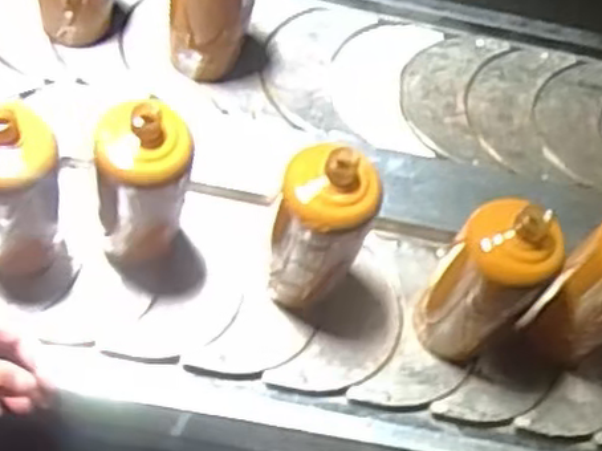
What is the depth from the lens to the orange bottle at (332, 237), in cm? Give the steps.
Edges: (341, 143), (302, 310)
True size across the view ≈ 14.6 cm
Apparent size = √((341 − 302)² + (310 − 143)²) = 171 px
Focal length ≈ 890 px
Distance = focal length × true size / apparent size = 890 × 14.6 / 171 = 76.0 cm
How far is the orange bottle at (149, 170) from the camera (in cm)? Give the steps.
Edges: (136, 99), (152, 259)
True size across the view ≈ 13.6 cm
Apparent size = √((152 − 136)² + (259 − 99)²) = 161 px
Distance = focal length × true size / apparent size = 890 × 13.6 / 161 = 75.2 cm
